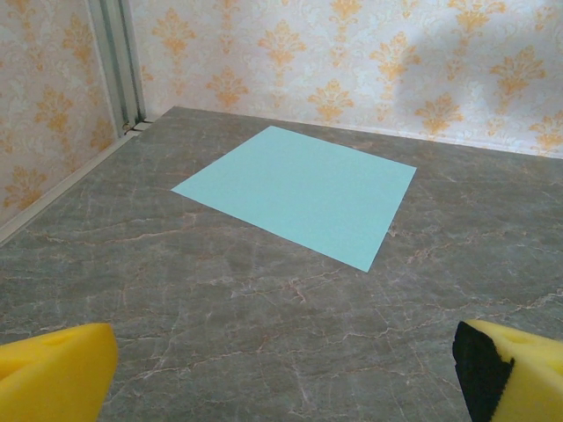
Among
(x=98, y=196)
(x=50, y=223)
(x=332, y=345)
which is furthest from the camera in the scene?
(x=98, y=196)

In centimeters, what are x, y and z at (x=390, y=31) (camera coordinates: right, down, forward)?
(13.3, -21.3, 40.5)

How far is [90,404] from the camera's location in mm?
85

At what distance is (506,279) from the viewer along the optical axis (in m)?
0.267

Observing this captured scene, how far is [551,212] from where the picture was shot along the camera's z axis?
346 mm

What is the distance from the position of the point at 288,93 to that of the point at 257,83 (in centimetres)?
4.5

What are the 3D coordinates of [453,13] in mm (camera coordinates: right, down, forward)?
(198, -223, 385)

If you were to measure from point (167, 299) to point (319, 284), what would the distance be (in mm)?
106

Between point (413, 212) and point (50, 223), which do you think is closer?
point (50, 223)

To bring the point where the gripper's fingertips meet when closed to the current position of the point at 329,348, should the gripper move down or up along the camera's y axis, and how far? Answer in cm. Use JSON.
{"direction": "down", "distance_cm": 4.9}

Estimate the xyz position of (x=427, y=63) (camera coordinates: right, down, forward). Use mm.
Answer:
(183, -180, 417)

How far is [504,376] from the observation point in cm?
7.2

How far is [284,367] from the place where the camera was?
0.652 ft

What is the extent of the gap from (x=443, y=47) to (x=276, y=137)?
22.5 centimetres

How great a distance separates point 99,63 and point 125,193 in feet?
0.722

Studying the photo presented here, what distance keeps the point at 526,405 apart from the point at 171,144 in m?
0.406

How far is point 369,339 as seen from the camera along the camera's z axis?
8.53 inches

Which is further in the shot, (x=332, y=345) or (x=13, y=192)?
(x=13, y=192)

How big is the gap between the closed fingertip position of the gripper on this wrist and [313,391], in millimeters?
116

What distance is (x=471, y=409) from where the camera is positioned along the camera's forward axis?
0.281 feet

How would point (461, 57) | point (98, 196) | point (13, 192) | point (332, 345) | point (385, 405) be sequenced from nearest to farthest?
point (385, 405) → point (332, 345) → point (98, 196) → point (13, 192) → point (461, 57)

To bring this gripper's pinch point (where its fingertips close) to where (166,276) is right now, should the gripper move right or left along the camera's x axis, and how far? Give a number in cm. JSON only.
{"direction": "left", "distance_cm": 8.1}

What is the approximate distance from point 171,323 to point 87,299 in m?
0.061

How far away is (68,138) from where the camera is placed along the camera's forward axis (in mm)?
410

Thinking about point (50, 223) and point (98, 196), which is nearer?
point (50, 223)

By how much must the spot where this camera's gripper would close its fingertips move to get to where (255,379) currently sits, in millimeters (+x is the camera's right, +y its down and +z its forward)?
(-13, 59, 98)

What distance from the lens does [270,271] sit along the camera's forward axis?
25.9 centimetres
